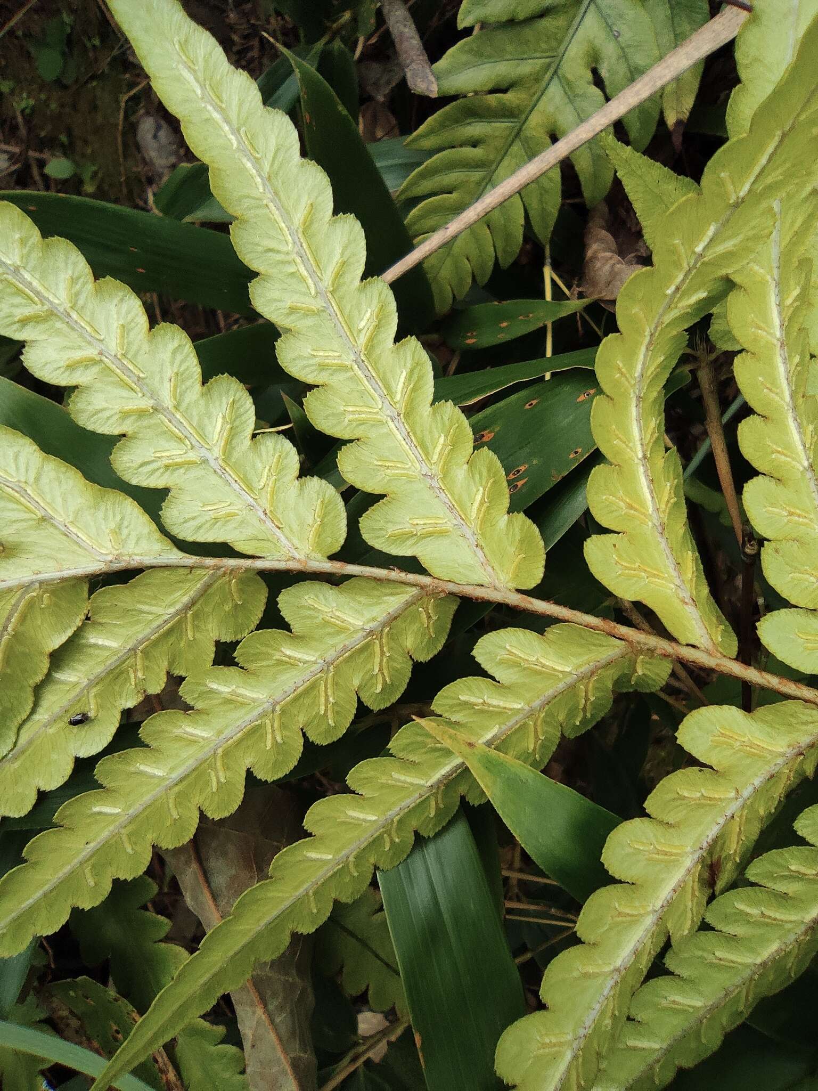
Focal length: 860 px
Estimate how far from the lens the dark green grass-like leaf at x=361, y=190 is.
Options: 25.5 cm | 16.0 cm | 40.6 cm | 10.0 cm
16.0 cm
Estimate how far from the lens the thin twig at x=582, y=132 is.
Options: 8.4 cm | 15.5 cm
15.5 cm
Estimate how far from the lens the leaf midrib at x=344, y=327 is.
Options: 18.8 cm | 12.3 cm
12.3 cm
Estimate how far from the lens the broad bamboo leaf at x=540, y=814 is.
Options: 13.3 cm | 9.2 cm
13.3 cm
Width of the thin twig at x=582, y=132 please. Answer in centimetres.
0.3 cm
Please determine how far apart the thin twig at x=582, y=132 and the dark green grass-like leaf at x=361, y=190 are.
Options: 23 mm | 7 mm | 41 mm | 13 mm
41 mm
